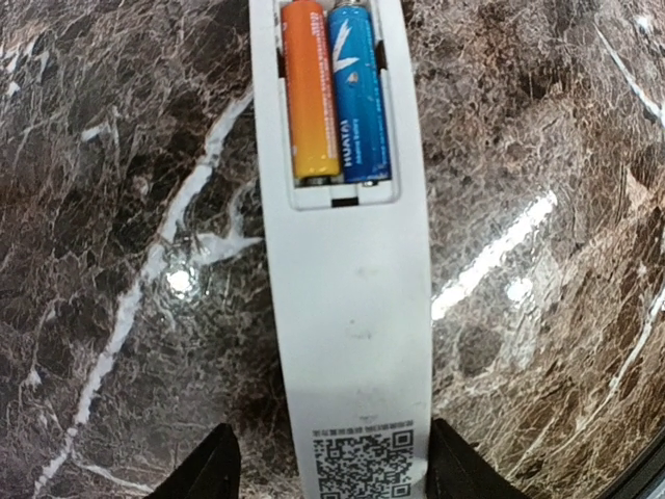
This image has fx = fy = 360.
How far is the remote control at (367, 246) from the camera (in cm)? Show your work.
Physical span: about 3.4 cm
Edge pixels: (267, 255), (428, 241)
Span in the image = sqrt((428 - 267)^2 + (255 - 241)^2) = 162 px
Depth = focal length * physical span / span in the image = 360 * 3.4 / 162 = 7.6 cm
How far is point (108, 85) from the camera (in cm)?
8.8
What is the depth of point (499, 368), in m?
0.101
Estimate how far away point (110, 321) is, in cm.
9.7
